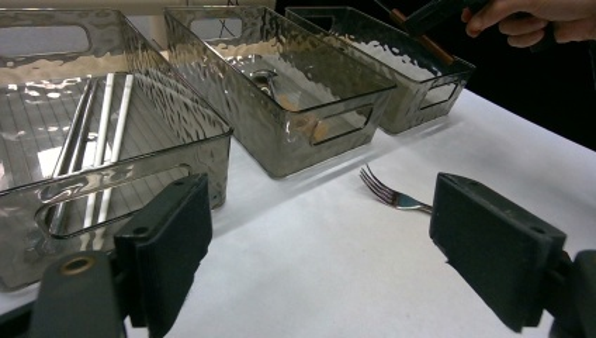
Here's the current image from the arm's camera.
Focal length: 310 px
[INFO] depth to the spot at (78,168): 25.6 cm
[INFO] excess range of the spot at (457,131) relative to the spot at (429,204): 12.9 cm
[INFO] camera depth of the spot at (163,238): 6.6 cm
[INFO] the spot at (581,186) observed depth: 38.9 cm
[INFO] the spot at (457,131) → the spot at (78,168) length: 45.6 cm
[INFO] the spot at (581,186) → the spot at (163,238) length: 50.9 cm
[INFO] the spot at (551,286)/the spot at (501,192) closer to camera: the spot at (551,286)
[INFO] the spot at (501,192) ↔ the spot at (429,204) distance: 10.8 cm
